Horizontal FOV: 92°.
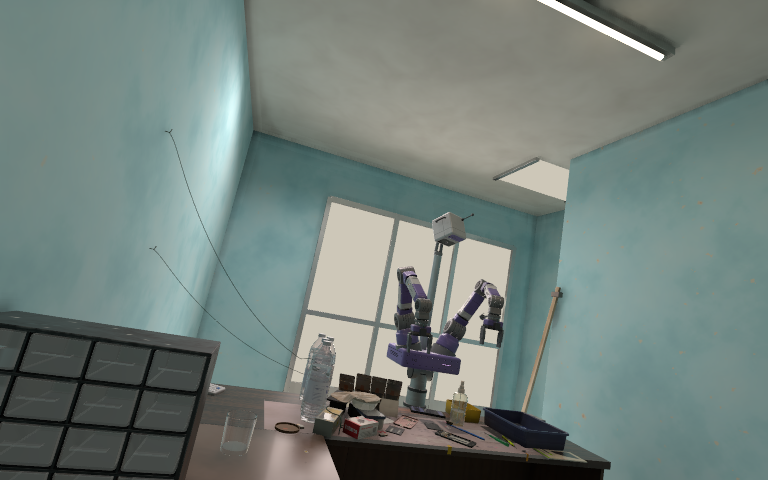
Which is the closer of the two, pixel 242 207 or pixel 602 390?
pixel 602 390

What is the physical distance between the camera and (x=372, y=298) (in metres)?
3.961

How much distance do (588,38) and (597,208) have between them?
1.278 meters

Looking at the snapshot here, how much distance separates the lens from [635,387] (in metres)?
2.157

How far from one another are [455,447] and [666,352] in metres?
1.447

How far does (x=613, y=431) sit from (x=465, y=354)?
204.9 centimetres

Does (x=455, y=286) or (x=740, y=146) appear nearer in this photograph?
(x=740, y=146)

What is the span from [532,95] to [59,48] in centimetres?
236.1

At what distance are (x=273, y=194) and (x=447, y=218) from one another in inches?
82.19

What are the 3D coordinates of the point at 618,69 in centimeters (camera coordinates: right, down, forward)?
(127.2, -92.5, 202.8)

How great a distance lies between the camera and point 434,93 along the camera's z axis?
101.37 inches

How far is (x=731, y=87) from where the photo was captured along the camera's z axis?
1.998 meters

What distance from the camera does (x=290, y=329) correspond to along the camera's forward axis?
3.688m

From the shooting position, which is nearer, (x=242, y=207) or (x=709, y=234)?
(x=709, y=234)

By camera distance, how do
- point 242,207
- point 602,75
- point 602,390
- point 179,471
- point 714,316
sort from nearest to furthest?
point 179,471 < point 714,316 < point 602,75 < point 602,390 < point 242,207

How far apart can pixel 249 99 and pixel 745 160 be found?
128.37 inches

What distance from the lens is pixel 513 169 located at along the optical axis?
347.0cm

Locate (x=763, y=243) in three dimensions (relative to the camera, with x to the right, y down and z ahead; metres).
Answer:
(1.777, 0.016, 1.751)

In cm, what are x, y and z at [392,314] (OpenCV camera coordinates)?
(9.1, 79.8, 400.8)

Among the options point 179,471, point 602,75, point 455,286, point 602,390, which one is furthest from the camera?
point 455,286

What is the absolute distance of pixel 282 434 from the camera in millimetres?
1183

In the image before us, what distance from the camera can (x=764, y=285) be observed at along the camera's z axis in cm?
171.1

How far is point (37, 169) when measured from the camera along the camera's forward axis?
74.0 cm
